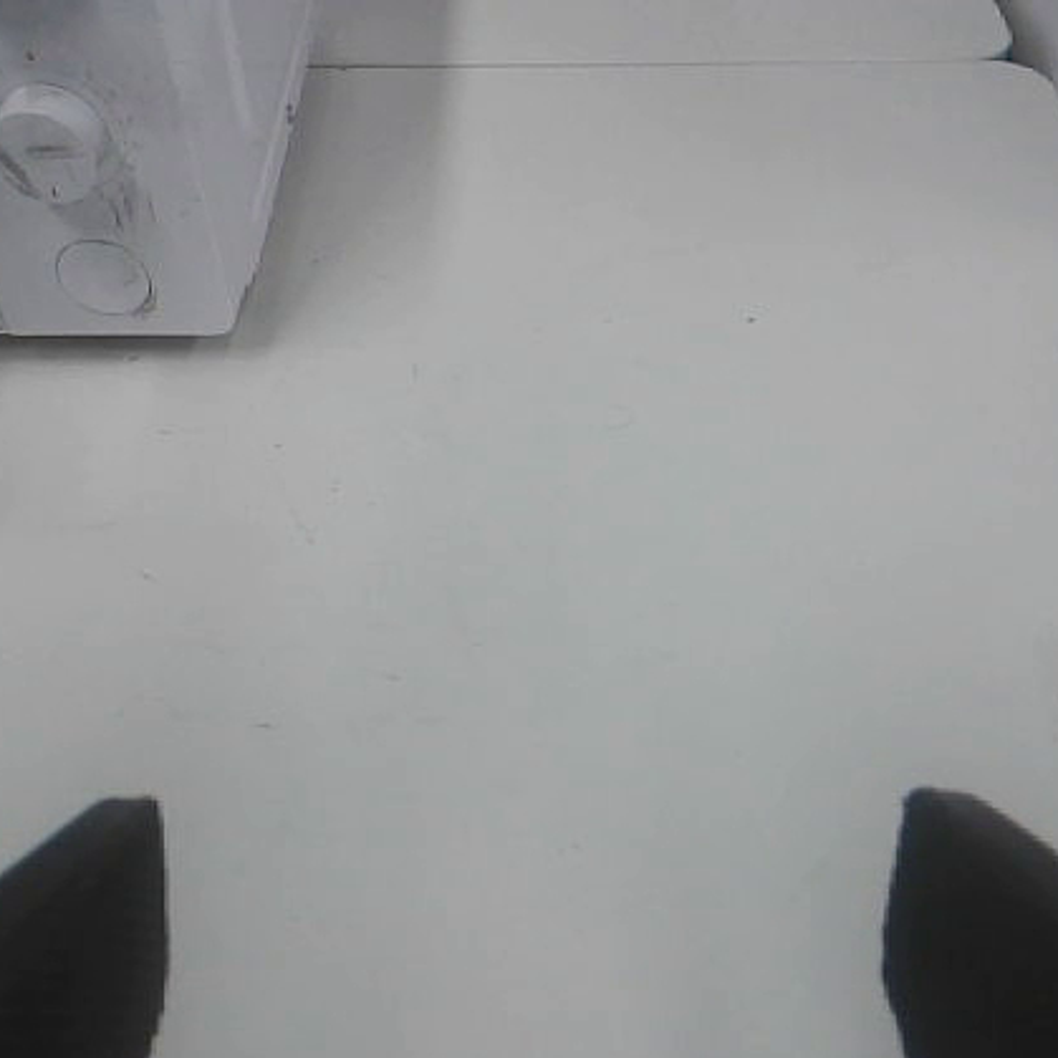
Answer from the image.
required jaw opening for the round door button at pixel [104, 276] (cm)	3.5
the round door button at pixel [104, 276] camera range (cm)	49.5
